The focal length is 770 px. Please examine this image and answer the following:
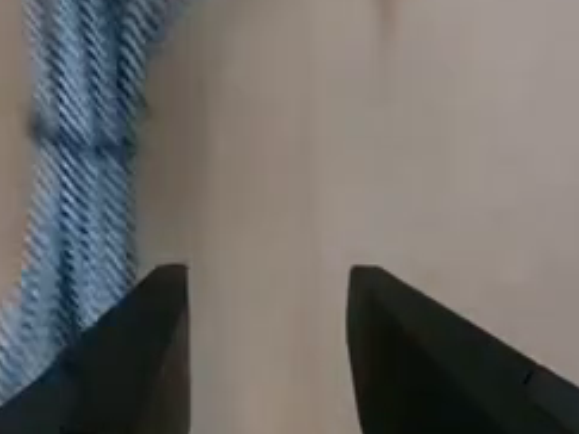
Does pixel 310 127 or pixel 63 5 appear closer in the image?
pixel 63 5

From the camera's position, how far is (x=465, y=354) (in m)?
0.08

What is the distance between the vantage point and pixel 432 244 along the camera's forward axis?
17.9cm

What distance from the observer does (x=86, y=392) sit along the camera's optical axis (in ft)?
0.23

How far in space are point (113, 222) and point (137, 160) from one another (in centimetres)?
1.4

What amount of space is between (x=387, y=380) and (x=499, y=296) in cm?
10.5

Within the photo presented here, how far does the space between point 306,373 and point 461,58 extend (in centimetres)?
7.7

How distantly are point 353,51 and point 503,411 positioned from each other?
0.10 metres

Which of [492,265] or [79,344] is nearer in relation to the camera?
[79,344]

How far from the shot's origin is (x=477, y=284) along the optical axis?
18.6cm

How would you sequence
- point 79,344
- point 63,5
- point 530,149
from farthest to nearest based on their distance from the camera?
point 530,149, point 63,5, point 79,344

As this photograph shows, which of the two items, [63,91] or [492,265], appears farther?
[492,265]

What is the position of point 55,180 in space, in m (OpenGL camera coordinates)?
(-0.043, 0.007, -0.139)

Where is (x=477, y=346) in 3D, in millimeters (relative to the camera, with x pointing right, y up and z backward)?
(19, -13, -84)

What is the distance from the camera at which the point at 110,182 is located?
0.458 feet

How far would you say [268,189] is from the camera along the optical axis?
0.16 metres

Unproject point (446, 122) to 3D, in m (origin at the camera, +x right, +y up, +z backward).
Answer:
(0.034, 0.021, -0.173)

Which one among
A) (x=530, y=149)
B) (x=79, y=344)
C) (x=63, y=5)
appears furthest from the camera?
(x=530, y=149)

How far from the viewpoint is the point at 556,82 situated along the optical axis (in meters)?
0.18

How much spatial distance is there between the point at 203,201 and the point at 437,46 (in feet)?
0.20

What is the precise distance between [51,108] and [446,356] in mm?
89

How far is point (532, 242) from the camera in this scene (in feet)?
0.62

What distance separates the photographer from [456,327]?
0.292ft
